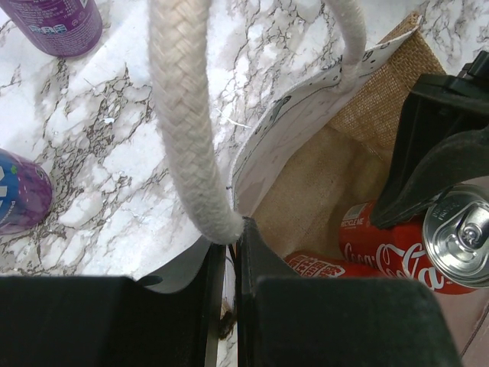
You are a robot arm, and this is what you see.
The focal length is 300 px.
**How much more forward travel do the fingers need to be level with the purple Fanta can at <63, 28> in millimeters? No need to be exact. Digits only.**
164

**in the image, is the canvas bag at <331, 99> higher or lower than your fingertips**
Higher.

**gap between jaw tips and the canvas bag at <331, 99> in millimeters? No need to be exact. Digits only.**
108

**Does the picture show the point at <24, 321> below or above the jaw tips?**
Below.

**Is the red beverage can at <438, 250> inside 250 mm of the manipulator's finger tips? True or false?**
True.

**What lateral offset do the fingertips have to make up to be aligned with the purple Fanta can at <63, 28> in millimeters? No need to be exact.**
135 to the left

